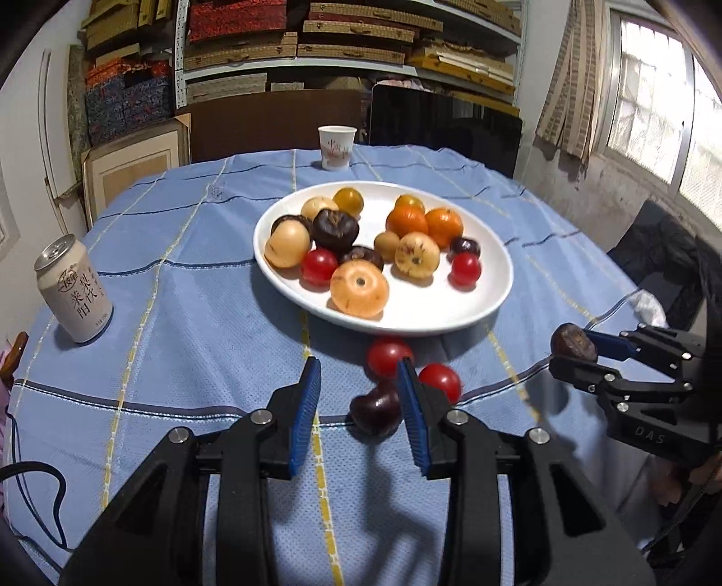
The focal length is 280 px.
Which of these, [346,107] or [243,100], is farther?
[346,107]

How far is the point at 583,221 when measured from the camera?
1.125 m

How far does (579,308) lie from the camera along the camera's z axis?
0.252 meters

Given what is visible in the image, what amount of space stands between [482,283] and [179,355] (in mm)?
274

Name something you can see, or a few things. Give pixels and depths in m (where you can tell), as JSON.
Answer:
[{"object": "paper cup", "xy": [336, 147], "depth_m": 0.458}, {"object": "dark brown round fruit", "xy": [573, 342], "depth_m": 0.147}, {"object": "white plate", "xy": [491, 307], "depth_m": 0.193}, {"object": "dark plum", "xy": [375, 410], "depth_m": 0.142}, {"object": "drink can", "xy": [75, 295]}]

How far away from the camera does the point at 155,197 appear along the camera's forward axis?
386mm

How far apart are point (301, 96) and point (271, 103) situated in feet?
0.470

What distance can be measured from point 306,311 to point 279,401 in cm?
14.1

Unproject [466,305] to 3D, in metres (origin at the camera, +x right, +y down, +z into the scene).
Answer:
(0.097, 0.007, 0.234)

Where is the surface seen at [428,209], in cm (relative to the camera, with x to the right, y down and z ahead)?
(9.3, -11.4, 34.3)

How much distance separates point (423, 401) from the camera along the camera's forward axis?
86 millimetres

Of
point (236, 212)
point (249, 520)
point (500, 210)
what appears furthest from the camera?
point (500, 210)

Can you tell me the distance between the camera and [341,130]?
1.548 ft

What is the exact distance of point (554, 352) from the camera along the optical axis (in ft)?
0.514

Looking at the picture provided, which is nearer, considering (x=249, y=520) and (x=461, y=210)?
(x=249, y=520)

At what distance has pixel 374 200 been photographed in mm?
352

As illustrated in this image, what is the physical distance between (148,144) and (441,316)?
1403 mm

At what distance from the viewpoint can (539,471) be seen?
0.157 feet
